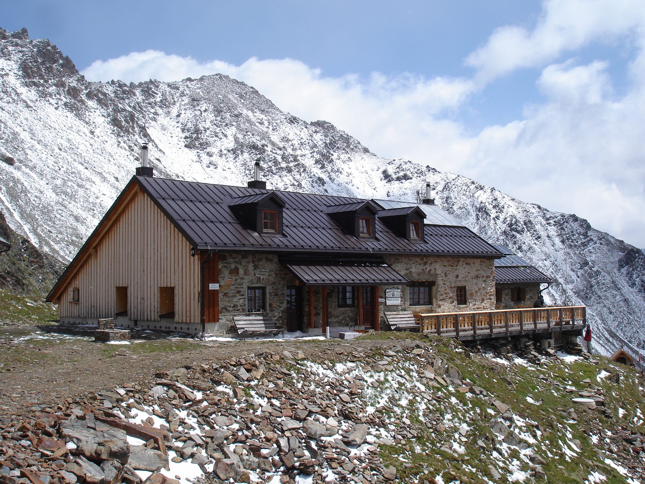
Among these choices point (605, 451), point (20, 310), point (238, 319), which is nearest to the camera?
point (605, 451)

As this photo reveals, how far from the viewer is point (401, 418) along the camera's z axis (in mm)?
12802

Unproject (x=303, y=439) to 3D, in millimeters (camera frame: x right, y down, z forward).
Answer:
(-329, 3403, 10774)

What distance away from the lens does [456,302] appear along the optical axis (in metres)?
26.5

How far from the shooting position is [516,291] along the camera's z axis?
35389 mm

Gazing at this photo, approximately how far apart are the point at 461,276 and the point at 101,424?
65.3 feet

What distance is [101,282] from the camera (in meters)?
23.9

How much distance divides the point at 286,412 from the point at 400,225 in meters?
15.7

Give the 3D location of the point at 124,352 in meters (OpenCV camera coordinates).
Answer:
(-4.76, 2.66, 15.05)

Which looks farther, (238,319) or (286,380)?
(238,319)

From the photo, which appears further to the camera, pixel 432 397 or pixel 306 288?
pixel 306 288

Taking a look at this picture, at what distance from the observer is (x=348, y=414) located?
1211 cm

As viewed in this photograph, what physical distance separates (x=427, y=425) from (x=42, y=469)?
25.3ft

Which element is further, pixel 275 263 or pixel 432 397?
pixel 275 263

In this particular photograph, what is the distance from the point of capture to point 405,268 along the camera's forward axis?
24932 millimetres

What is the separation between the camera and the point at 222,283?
19.7 metres

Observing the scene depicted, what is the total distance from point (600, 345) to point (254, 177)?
58.8 metres

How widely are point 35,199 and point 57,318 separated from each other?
4122cm

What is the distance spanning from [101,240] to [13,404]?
50.1 ft

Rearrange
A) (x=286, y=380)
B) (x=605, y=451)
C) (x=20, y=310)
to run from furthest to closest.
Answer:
(x=20, y=310)
(x=605, y=451)
(x=286, y=380)

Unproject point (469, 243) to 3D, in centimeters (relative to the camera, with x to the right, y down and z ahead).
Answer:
(656, 8, 2782)

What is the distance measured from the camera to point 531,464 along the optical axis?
1308 cm

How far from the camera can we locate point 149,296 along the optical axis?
21415mm
